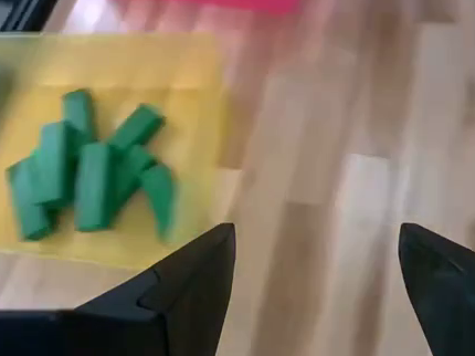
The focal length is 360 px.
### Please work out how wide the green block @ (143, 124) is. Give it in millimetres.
28

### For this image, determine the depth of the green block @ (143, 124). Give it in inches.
12.6

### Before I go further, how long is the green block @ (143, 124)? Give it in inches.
1.8

